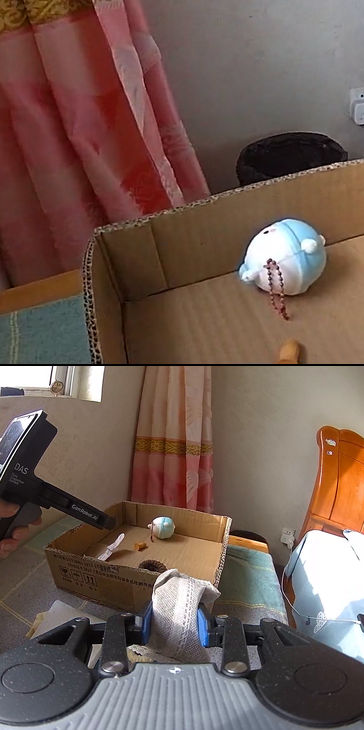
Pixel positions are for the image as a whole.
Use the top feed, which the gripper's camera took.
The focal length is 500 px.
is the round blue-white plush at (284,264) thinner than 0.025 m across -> No
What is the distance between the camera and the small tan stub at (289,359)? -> Approx. 26.2 cm
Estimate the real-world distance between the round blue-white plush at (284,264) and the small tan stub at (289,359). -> Approx. 5.8 cm
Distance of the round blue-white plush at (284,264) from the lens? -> Approx. 29.1 cm
